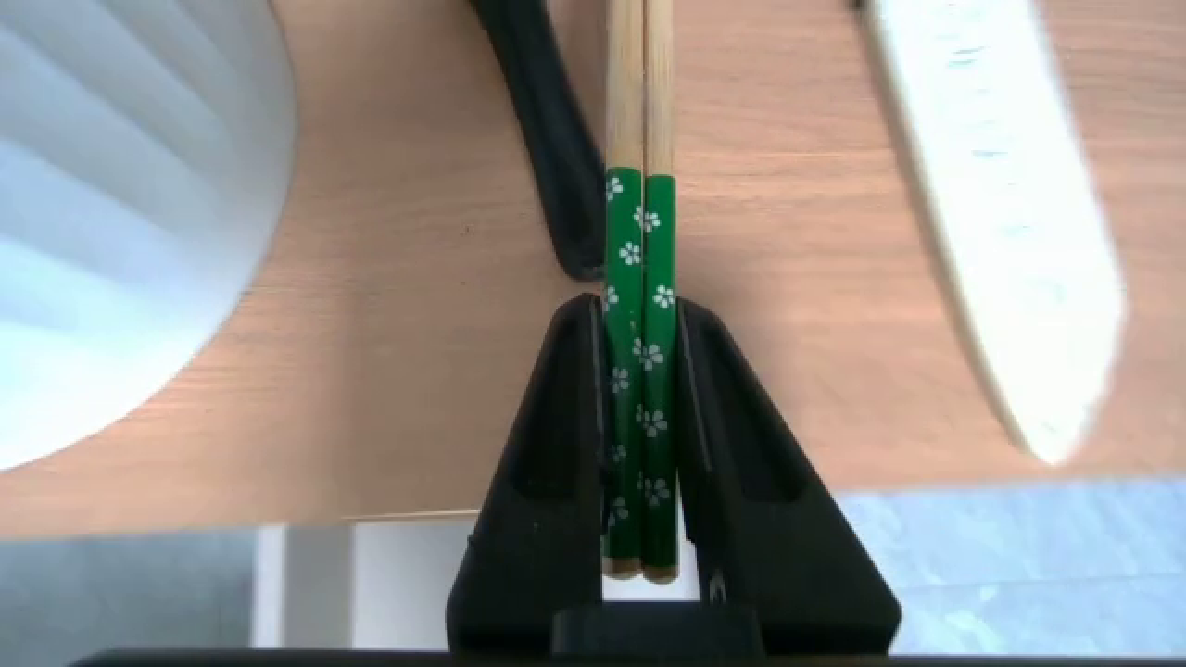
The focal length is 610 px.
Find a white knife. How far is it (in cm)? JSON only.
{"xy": [1003, 241], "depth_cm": 16.6}
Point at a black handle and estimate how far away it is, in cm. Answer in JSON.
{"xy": [538, 151], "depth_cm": 16.3}
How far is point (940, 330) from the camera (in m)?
0.168
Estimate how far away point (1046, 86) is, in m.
0.173
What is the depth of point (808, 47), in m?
0.175
